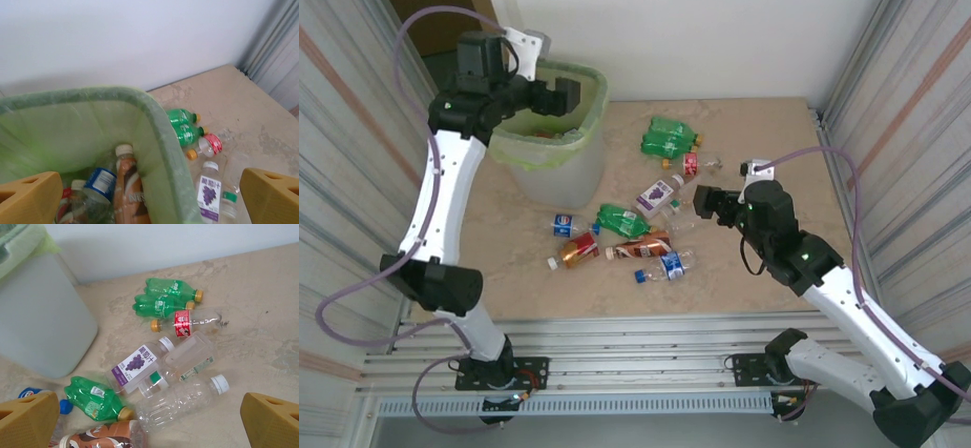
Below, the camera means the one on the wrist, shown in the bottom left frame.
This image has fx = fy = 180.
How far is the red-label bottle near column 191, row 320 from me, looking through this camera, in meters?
0.396 meters

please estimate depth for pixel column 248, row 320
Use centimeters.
41.6 centimeters

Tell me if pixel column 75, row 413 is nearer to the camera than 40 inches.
yes

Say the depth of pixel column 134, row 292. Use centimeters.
60.7 centimeters

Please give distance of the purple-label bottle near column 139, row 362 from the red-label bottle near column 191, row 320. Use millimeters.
143 millimeters

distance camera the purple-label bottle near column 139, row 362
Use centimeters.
38.9 centimeters

